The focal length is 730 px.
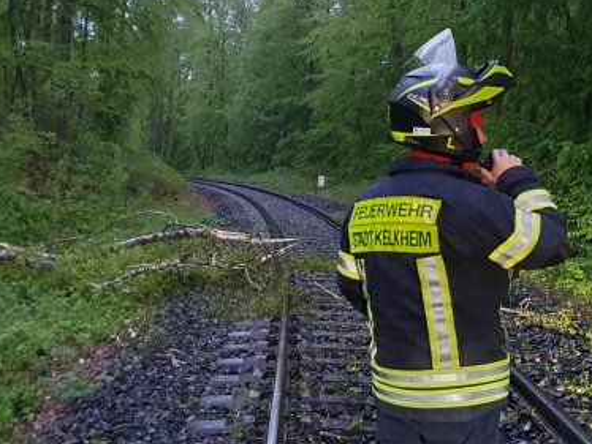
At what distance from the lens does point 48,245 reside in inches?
480

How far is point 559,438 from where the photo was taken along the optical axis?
4.50m

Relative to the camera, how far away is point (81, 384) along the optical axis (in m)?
6.17

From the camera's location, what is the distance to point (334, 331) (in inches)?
288

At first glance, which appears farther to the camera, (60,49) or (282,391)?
(60,49)

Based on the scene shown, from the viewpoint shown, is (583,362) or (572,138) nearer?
(583,362)

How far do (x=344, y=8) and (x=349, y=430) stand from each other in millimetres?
26589

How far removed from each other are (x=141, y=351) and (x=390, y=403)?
472 centimetres

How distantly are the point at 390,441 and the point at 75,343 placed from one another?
17.6 feet

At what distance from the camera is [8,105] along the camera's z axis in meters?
21.5

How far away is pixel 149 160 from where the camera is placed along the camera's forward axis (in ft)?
88.4

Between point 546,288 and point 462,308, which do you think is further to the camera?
point 546,288

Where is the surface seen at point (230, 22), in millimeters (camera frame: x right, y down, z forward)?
(-5072, -15382, 56630)

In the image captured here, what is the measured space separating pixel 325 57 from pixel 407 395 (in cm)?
2575

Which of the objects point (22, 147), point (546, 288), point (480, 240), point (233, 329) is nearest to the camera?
point (480, 240)

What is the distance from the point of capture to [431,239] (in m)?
2.46

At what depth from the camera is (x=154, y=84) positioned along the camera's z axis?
2188 cm

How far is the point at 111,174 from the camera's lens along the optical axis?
19221 millimetres

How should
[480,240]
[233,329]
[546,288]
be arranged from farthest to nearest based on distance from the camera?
[546,288], [233,329], [480,240]

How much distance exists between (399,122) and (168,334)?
5.45 metres

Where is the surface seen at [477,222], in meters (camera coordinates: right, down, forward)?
(0.60, 0.00, 2.40)

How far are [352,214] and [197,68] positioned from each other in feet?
185

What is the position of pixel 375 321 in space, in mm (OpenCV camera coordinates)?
(299, 374, 2707)
